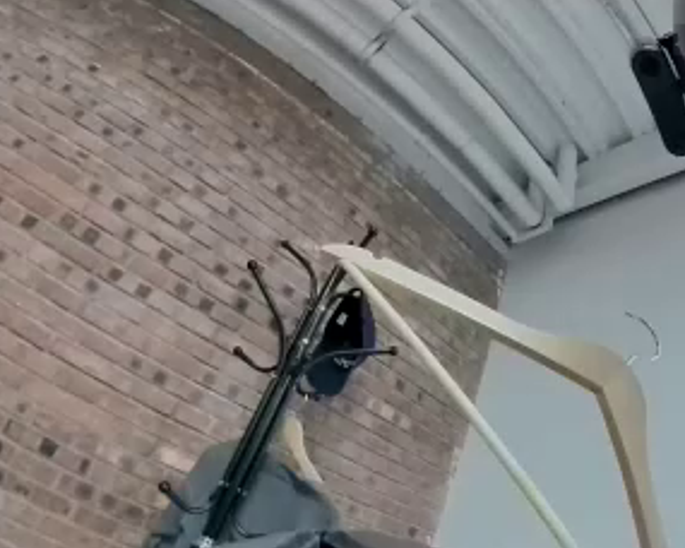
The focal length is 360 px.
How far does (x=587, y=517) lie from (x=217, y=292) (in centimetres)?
134.5

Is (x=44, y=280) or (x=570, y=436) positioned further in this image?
(x=570, y=436)

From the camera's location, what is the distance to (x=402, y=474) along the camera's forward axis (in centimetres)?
116.0

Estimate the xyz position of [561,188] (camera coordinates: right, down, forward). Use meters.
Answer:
(0.896, -0.379, 1.417)

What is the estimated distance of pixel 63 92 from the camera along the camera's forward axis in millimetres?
932

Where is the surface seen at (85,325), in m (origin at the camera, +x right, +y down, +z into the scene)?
(-0.653, 0.107, 0.794)

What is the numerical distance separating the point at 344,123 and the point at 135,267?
1022 mm

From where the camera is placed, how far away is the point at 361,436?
1118 mm

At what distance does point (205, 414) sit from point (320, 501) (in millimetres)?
453

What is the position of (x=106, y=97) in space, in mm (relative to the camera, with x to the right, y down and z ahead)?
(-720, -591, 1004)

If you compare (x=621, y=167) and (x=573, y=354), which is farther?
(x=621, y=167)

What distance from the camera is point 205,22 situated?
130.5 cm

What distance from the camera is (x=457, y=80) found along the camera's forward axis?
1255 millimetres

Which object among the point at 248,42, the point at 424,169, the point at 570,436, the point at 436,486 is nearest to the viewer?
the point at 570,436

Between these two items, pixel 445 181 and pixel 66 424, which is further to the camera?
pixel 445 181

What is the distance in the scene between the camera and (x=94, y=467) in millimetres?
691

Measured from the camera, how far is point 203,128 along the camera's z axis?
1.153 m

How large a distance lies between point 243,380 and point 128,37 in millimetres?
1263

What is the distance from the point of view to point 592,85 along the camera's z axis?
4.639ft

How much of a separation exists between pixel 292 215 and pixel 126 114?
0.625m

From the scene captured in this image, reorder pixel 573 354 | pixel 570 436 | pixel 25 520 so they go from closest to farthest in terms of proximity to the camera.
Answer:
1. pixel 573 354
2. pixel 25 520
3. pixel 570 436

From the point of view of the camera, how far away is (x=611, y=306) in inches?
50.31

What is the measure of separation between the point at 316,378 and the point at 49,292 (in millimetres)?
737
